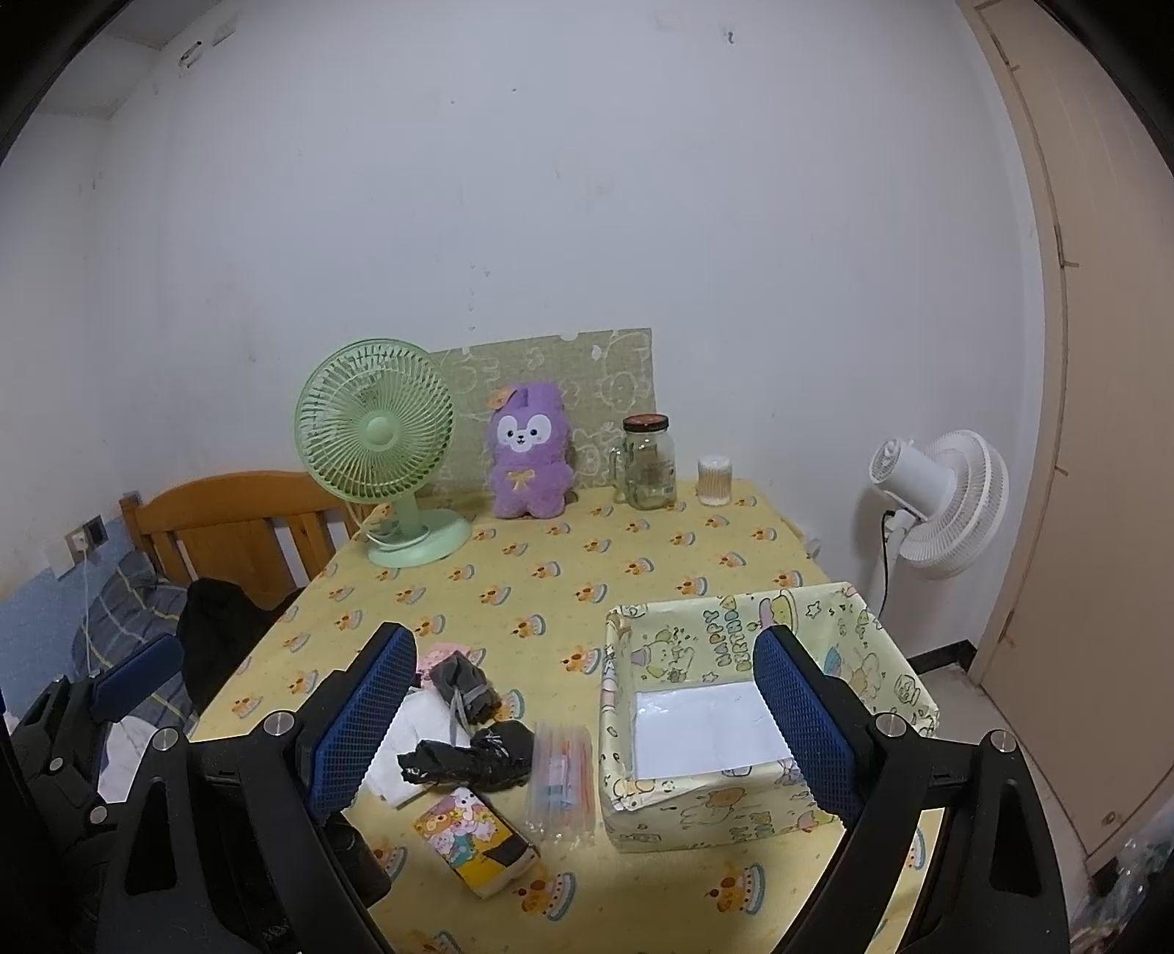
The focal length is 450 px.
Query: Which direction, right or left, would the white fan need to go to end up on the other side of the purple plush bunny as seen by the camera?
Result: left
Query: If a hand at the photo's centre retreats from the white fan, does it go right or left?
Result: left
